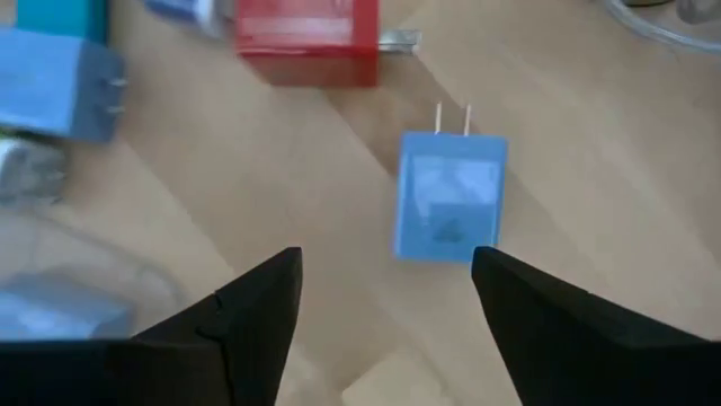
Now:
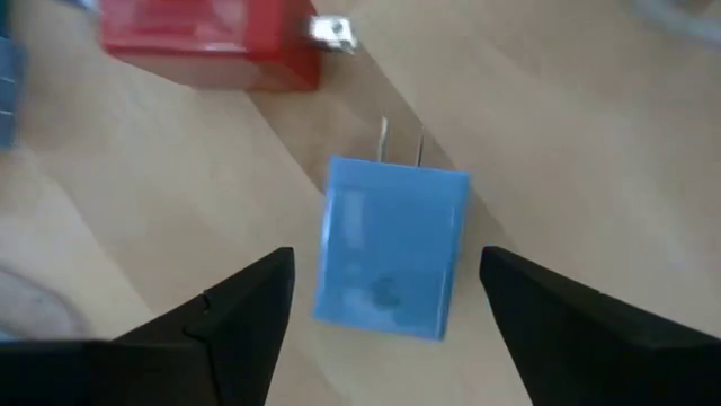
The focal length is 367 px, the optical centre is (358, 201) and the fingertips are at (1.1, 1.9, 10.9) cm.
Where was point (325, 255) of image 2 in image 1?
[402, 207]
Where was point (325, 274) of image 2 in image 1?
[404, 220]
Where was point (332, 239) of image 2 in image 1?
[408, 194]
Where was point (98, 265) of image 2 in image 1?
[188, 236]
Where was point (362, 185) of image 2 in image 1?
[428, 151]
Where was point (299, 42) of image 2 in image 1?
[376, 47]
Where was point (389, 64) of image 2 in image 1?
[434, 65]
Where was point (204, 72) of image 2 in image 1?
[306, 69]
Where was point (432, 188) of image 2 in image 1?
[482, 149]
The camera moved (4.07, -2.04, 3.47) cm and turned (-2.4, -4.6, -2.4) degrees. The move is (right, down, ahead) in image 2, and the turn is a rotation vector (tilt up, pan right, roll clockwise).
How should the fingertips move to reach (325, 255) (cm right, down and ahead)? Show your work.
In image 1: (402, 207)
Lens distortion: small
Corrected for the turn = (402, 207) rotated by (2.4, 4.6, 2.4) degrees = (432, 194)
Parallax in x = 432 - 325 = 107 px
Pixels from centre = 432 - 358 = 74 px
Depth = (focal length * move right - pixels from centre * move ahead) / parallax = (367 * 4.07 - 74 * 3.47) / 107 = (1493.69 - 256.78) / 107 = 1236.91 / 107 = 11.6 cm
Right of the camera = (x - centre x) * depth / focal length = (325 - 358) * 11.6 / 367 = -1.0 cm
Down from the camera = (y - centre y) * depth / focal length = (255 - 201) * 11.6 / 367 = 1.7 cm
From the fingertips = (right, down, depth) - fingertips = (-1.0, 1.7, 11.6) - (1.1, 1.9, 10.9) = (-2.1, -0.2, 0.7) cm
Would the fingertips close on that exact spot? maybe
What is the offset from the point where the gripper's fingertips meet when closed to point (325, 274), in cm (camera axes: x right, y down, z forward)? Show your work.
In image 1: (404, 220)
Lens distortion: small
Corrected for the turn = (404, 220) rotated by (2.4, 4.6, 2.4) degrees = (434, 207)
Parallax in x = 434 - 325 = 109 px
Pixels from centre = 434 - 358 = 76 px
Depth = (focal length * move right - pixels from centre * move ahead) / parallax = (367 * 4.07 - 76 * 3.47) / 109 = (1493.69 - 263.72) / 109 = 1229.97 / 109 = 11.3 cm
Right of the camera = (x - centre x) * depth / focal length = (325 - 358) * 11.3 / 367 = -1.0 cm
Down from the camera = (y - centre y) * depth / focal length = (274 - 201) * 11.3 / 367 = 2.2 cm
From the fingertips = (right, down, depth) - fingertips = (-1.0, 2.2, 11.3) - (1.1, 1.9, 10.9) = (-2.1, 0.3, 0.4) cm
Would the fingertips close on that exact spot? maybe
